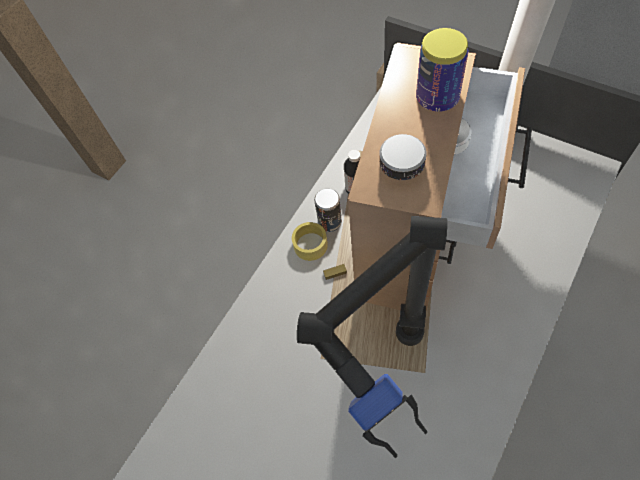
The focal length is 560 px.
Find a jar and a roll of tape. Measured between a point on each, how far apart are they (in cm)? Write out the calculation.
Jar: pixel (441, 69), depth ≈ 99.3 cm
Roll of tape: pixel (308, 230), depth ≈ 151.5 cm
Gap across the image ≈ 37.2 cm
Depth gap = 151.5 - 99.3 = 52.2 cm
Straight-line distance = √(gap across the image² + depth gap²) = √(37.2² + 52.2²) = 64.1 cm
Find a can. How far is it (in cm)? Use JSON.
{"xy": [328, 209], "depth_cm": 142.2}
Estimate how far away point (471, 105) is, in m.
1.21
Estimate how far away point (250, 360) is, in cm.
137.1
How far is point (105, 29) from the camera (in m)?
3.39
